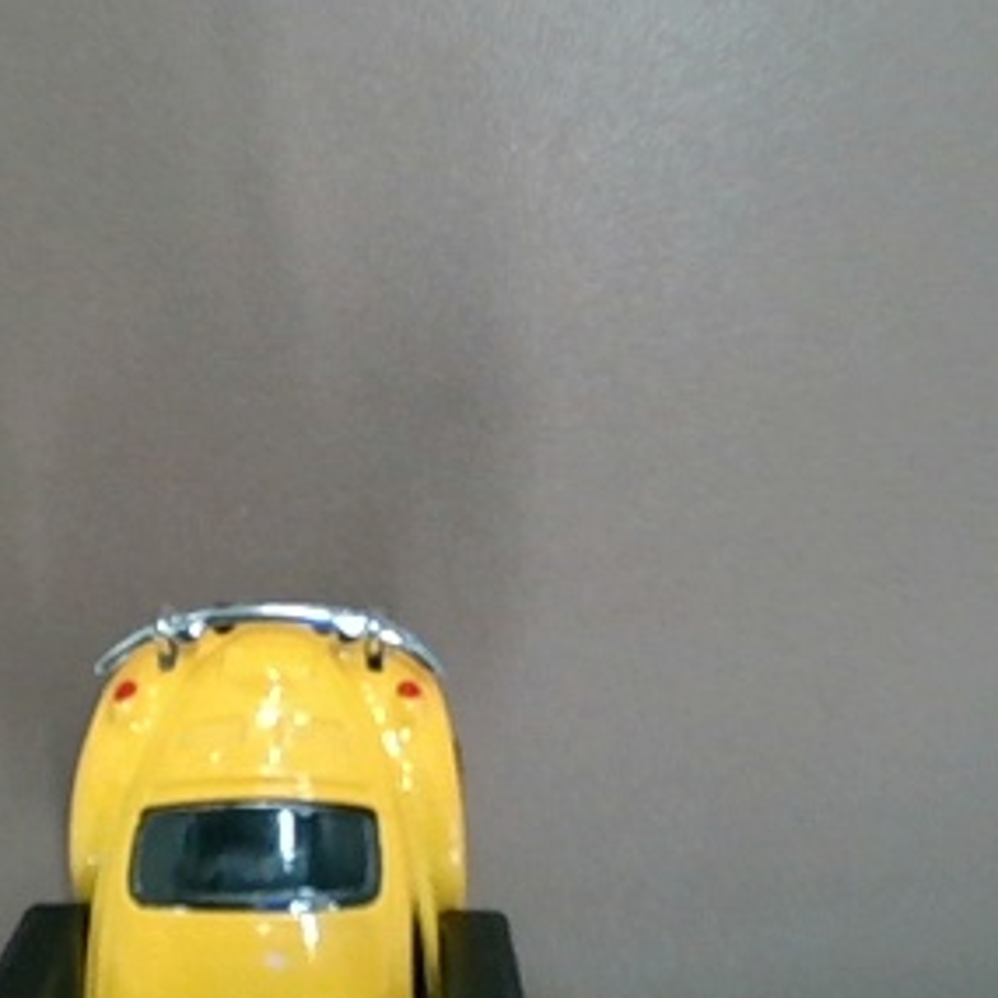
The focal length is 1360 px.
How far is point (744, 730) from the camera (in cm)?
19.7
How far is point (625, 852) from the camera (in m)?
0.198
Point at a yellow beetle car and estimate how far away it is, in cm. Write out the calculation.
Location: (264, 838)
Opposite edges: (85, 966), (435, 966)
Size in the image = 435 - 85 = 350 px
Real size: about 3.7 cm
Depth = focal length * real size / size in the image = 1360 * 3.7 / 350 = 14.4 cm
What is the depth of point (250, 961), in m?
0.138
